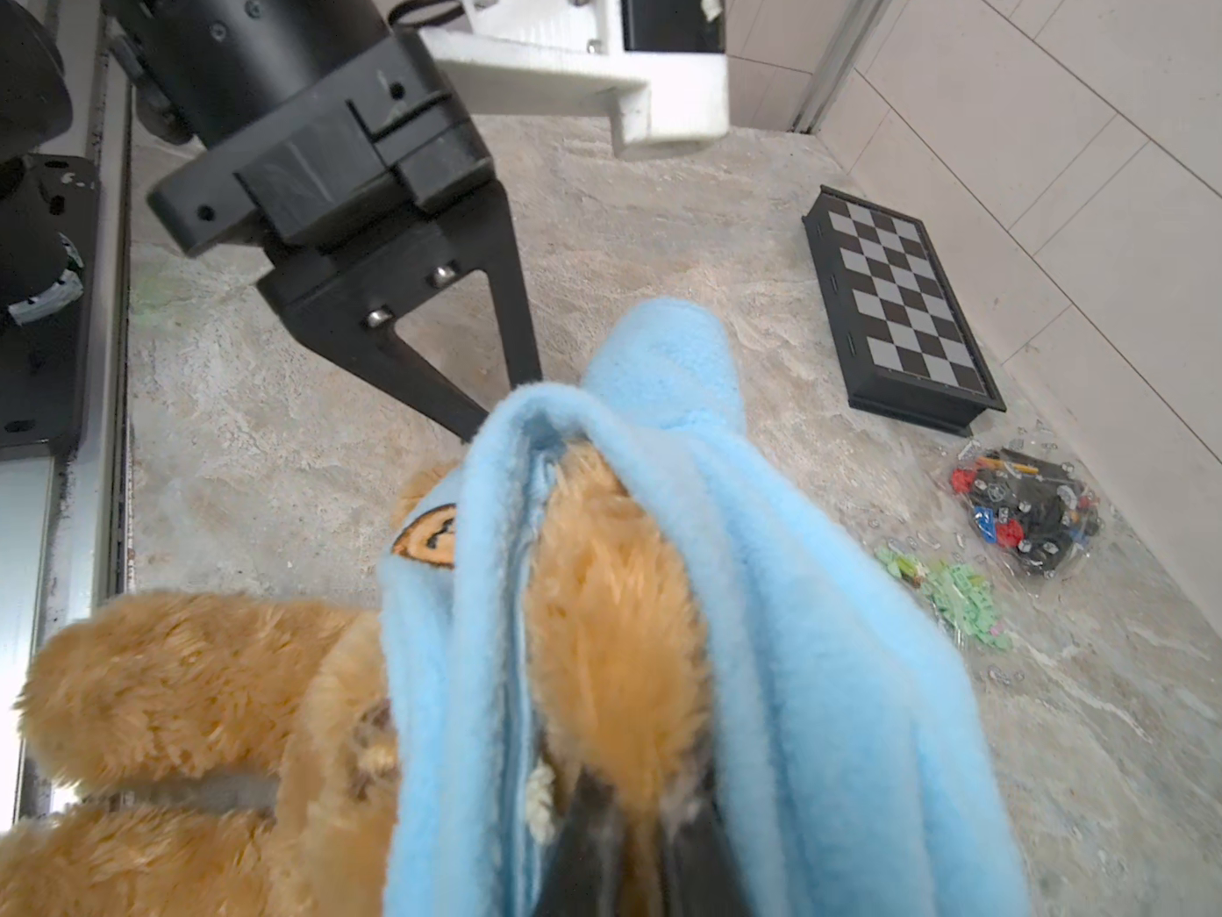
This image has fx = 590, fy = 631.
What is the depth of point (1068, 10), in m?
0.550
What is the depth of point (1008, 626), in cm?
41.4
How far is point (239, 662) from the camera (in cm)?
19.0
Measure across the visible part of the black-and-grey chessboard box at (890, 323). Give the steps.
Physical size ≈ 25.9 cm
Opposite edges: (829, 187), (938, 428)
Size in the image = sqrt((938 - 829)^2 + (428 - 187)^2) = 265 px
